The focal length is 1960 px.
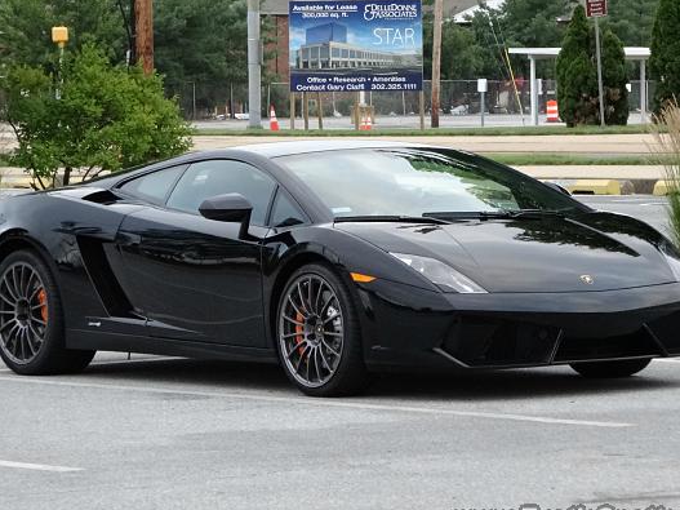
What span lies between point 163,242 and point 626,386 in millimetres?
2589

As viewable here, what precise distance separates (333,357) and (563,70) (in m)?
40.1

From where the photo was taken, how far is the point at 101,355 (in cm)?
1241

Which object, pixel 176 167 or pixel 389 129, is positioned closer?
pixel 176 167

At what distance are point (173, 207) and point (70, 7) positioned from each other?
62.3 m

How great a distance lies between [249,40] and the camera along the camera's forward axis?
177 feet

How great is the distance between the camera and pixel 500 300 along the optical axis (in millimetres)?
9240

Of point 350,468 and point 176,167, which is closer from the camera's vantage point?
point 350,468

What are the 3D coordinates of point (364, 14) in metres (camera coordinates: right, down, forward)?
(0.67, -6.59, 53.87)

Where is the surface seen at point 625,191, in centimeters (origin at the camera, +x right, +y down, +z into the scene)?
(430, -95, 2958)

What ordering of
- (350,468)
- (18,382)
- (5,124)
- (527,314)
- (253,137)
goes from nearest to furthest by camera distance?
1. (350,468)
2. (527,314)
3. (18,382)
4. (5,124)
5. (253,137)

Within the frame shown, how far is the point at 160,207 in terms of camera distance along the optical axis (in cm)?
1080

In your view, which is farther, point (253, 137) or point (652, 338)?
point (253, 137)

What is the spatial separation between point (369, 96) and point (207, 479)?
225ft

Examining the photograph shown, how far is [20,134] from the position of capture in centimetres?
2190

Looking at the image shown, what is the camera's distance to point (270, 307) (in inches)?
390

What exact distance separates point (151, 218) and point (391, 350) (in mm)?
1980

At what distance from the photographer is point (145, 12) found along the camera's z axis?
30463mm

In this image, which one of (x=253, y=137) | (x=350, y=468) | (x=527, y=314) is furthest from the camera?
(x=253, y=137)

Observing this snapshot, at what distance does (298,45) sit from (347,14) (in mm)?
1611

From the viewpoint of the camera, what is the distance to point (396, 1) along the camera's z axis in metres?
54.0

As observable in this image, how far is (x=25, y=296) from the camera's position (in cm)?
1128

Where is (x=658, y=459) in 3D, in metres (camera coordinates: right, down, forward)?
(1.23, 0.79, 7.59)
